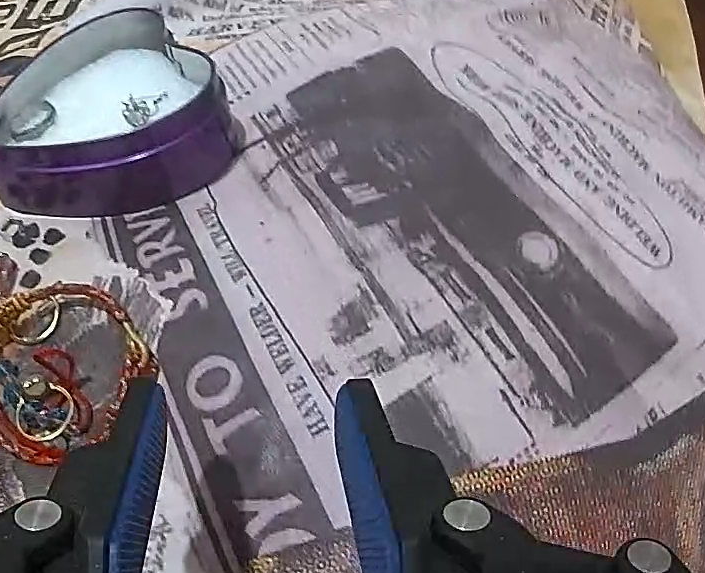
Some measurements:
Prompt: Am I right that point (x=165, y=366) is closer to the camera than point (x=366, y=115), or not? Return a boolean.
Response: True

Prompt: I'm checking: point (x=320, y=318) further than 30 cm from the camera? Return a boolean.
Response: False

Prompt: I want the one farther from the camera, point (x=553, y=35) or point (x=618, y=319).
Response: point (x=553, y=35)

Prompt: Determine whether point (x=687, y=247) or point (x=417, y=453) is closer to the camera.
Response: point (x=417, y=453)

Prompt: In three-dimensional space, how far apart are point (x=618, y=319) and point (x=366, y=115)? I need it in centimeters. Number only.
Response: 12.1

